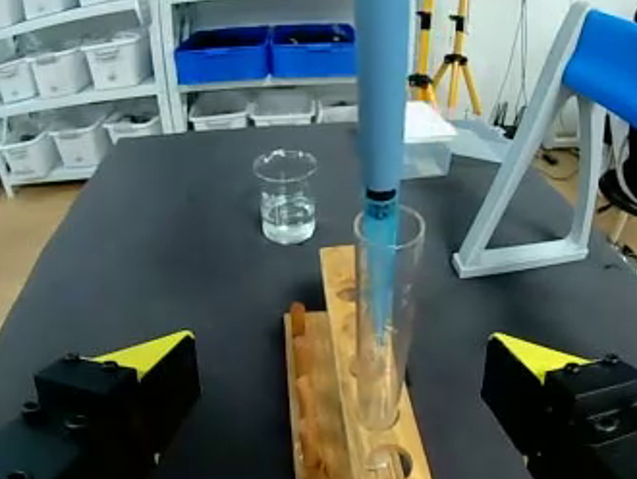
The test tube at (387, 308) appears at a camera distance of 4.8 inches.
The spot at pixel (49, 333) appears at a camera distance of 12.8 inches.
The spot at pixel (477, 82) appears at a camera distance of 90.4 inches.
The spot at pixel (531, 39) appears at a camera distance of 84.1 inches.
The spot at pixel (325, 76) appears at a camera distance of 65.8 inches.
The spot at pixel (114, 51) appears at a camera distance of 60.4 inches.
